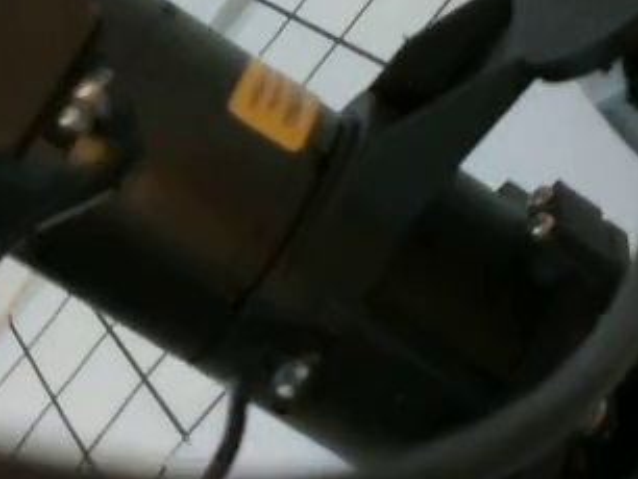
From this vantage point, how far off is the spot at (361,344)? 22.5 centimetres
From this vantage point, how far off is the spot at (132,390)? 52.0 centimetres
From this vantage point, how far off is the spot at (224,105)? 22.4 centimetres
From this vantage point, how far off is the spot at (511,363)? 23.1 centimetres
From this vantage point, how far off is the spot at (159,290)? 22.2 centimetres
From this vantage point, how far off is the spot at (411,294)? 22.7 centimetres
